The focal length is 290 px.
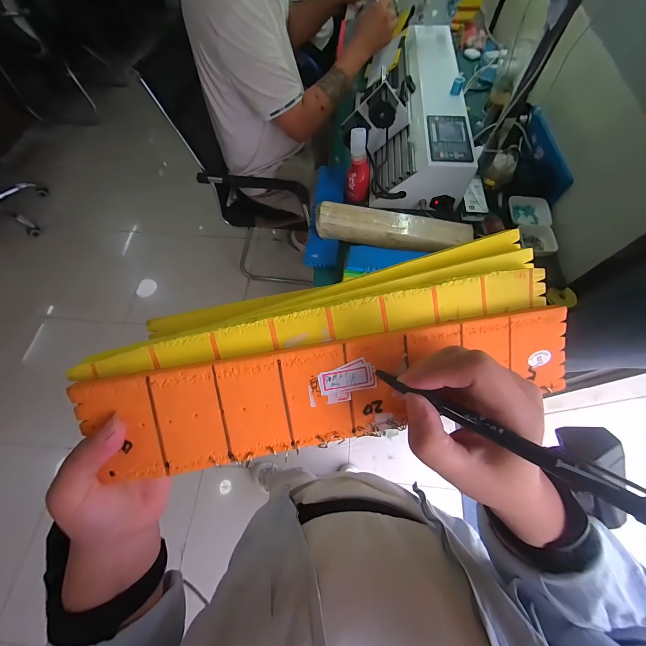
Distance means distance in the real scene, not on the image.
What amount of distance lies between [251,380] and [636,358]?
0.639 meters

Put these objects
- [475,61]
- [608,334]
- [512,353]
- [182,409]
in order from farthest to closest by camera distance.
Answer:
1. [475,61]
2. [608,334]
3. [512,353]
4. [182,409]

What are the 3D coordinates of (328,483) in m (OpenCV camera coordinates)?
(0.008, 0.226, 0.401)

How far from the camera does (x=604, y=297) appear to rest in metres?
0.492

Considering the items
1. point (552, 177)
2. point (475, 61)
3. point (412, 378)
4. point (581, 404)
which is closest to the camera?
point (412, 378)

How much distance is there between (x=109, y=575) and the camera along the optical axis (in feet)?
0.650

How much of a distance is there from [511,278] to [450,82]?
929mm

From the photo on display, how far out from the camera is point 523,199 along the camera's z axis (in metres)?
0.805

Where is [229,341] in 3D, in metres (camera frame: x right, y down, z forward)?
(-0.063, 0.013, 0.194)

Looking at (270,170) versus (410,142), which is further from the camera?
(270,170)

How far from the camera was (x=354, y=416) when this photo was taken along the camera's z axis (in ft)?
0.655

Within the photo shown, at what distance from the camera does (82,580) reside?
0.619 ft

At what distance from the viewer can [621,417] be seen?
0.796m

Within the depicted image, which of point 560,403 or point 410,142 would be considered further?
point 560,403

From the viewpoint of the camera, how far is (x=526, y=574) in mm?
203

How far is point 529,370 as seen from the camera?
0.220 metres

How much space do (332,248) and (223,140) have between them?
657mm

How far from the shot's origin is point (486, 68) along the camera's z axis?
1.020m

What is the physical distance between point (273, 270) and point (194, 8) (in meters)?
1.081

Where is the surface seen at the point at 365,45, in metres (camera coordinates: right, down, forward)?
(0.126, -0.820, 0.840)

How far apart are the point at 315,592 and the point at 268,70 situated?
3.410ft

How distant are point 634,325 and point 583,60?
0.844 m

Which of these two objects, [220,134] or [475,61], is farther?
[475,61]
